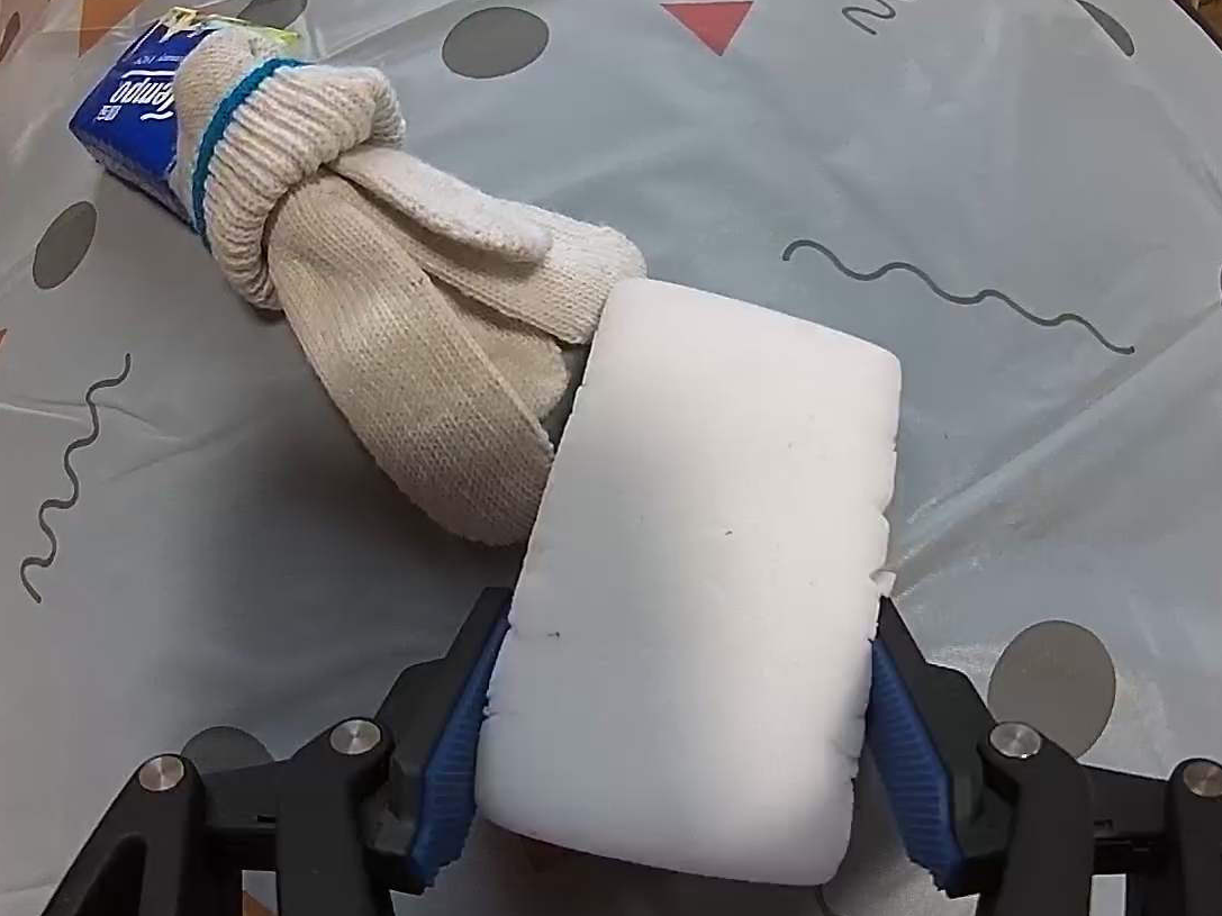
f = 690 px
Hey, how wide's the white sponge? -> Roughly 5.5 centimeters.
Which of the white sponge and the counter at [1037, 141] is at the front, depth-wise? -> The white sponge, by the look of it.
